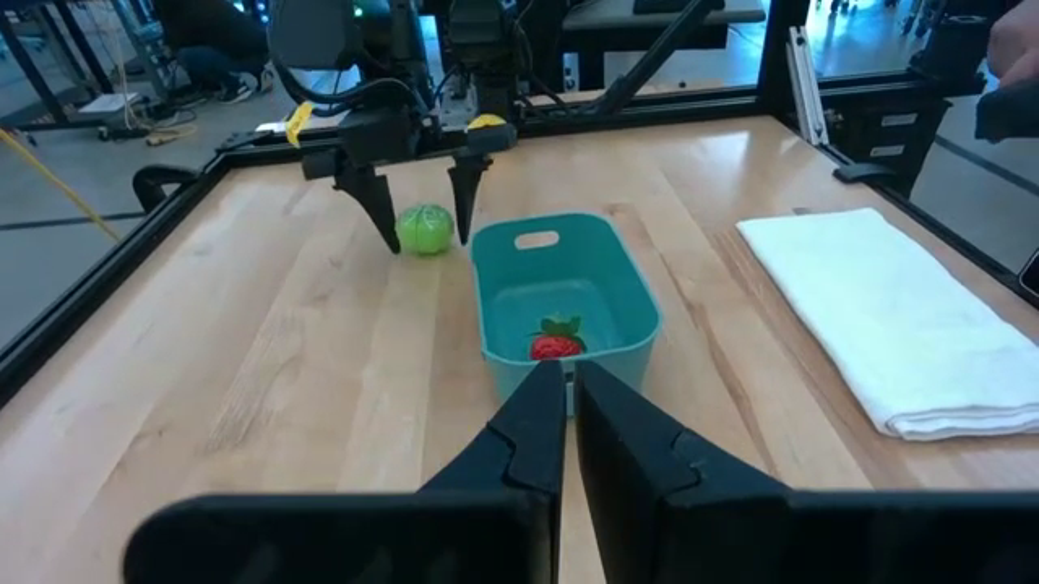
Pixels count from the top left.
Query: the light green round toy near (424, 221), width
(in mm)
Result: roughly 48 millimeters
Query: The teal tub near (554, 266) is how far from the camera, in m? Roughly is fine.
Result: roughly 0.40 meters
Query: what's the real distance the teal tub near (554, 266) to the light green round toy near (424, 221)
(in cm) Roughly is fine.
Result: roughly 12 centimeters
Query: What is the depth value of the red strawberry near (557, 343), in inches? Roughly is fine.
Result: roughly 12 inches
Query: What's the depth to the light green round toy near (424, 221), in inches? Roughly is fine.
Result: roughly 18 inches
